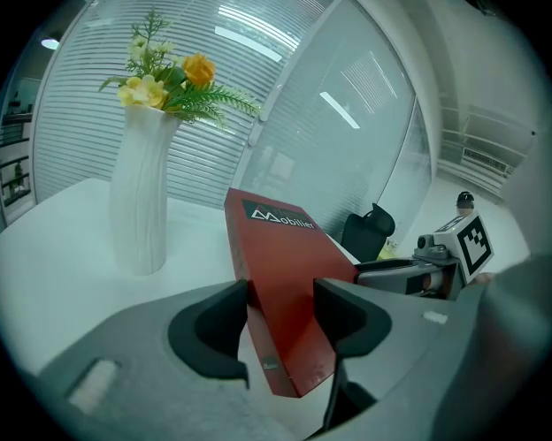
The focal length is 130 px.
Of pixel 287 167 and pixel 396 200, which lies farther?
pixel 396 200

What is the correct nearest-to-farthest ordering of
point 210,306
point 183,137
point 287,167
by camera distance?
1. point 210,306
2. point 183,137
3. point 287,167

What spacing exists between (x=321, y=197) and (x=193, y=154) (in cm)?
63.2

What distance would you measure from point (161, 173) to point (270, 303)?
0.637 feet

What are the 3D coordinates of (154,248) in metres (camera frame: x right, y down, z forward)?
(-0.190, 0.045, 0.165)

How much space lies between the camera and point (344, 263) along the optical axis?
0.146 meters

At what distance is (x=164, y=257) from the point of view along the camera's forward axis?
0.662 feet

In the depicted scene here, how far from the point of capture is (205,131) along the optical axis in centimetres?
36.5

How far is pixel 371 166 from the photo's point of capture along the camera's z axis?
2.444 feet

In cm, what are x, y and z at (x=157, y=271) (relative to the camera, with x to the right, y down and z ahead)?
(-20.6, 9.0, 17.9)

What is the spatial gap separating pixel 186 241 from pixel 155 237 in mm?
121

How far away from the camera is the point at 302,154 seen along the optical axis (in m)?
0.546

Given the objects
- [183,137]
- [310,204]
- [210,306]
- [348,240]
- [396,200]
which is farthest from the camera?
[396,200]

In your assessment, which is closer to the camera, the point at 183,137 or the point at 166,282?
the point at 166,282

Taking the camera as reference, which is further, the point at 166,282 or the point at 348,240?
the point at 348,240

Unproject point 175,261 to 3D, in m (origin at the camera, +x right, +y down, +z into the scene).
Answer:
(-0.194, 0.080, 0.219)

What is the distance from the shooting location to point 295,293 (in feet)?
0.324

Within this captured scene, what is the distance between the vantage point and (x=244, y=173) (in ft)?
1.615

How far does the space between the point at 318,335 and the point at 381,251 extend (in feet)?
5.836

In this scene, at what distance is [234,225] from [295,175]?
0.521 metres

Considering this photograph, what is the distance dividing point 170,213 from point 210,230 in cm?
13.3

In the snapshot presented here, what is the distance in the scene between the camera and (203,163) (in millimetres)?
412

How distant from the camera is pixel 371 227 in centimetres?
80.7
